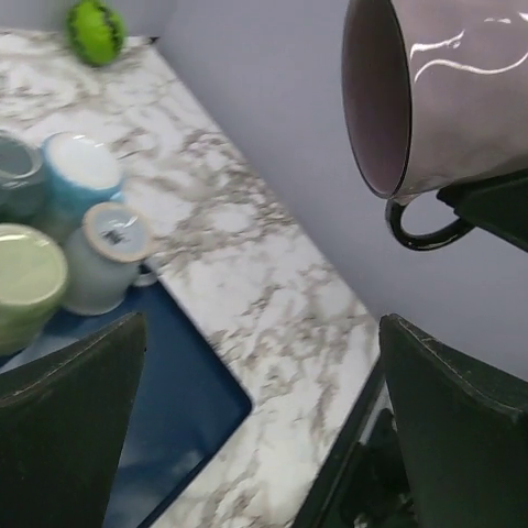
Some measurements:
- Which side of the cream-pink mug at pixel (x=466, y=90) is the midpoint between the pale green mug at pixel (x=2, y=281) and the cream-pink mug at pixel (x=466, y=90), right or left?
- Left.
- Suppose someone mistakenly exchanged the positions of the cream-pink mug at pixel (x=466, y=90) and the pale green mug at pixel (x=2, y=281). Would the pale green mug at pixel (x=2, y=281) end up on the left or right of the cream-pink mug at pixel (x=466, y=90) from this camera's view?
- Right.
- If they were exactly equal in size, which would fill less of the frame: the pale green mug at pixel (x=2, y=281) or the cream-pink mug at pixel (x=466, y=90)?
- The pale green mug.
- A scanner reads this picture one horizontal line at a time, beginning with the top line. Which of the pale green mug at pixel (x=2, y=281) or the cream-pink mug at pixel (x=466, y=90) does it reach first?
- The cream-pink mug.
